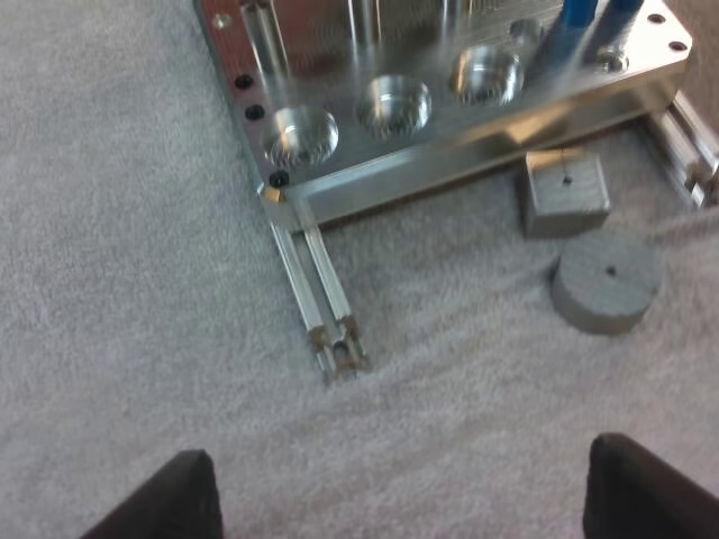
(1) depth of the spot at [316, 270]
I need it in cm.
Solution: 36.2 cm or so.
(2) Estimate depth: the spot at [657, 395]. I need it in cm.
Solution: Roughly 34.3 cm.
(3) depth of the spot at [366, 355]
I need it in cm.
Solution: The spot at [366, 355] sits about 36.1 cm away.
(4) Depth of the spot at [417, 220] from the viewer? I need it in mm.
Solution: Depth: 395 mm.
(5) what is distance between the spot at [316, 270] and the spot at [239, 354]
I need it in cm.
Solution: Somewhere around 6.1 cm.
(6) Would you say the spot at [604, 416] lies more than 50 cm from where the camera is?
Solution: Nope
